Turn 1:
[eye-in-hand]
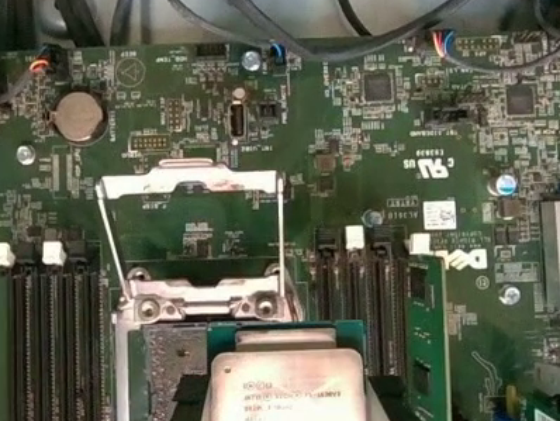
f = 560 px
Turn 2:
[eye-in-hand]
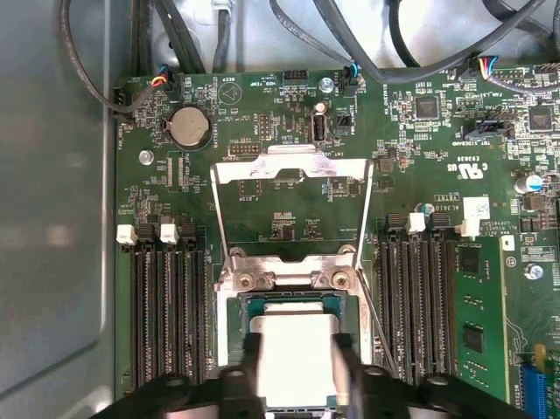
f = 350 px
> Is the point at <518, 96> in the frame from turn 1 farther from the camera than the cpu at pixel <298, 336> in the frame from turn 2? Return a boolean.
true
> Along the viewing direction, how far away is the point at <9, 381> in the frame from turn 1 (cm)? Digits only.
22.1
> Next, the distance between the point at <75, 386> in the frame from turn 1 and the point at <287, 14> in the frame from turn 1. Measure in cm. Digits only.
17.8
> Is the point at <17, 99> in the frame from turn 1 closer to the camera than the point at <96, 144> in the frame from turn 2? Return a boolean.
false
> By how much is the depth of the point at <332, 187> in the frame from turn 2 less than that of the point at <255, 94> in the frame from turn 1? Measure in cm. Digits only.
5.1
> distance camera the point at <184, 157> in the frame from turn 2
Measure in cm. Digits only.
18.0
